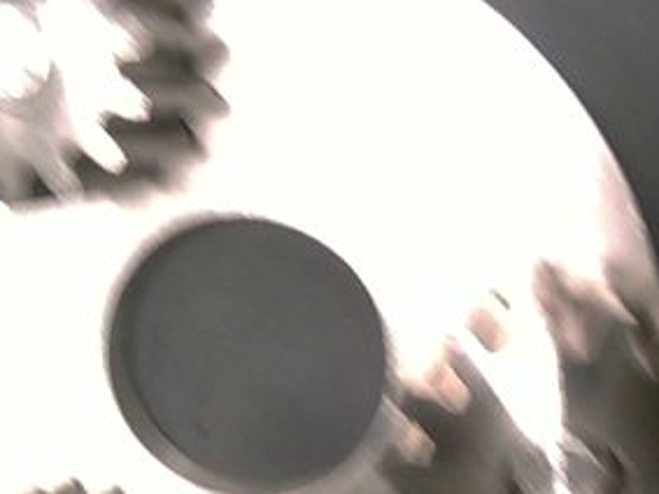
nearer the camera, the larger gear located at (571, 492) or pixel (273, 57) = The larger gear located at (571, 492).
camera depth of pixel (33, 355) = 160 millimetres.
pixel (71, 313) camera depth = 157 millimetres.
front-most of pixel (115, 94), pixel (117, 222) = Pixel (115, 94).
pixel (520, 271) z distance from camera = 135 millimetres.
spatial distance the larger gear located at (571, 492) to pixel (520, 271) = 38 millimetres.
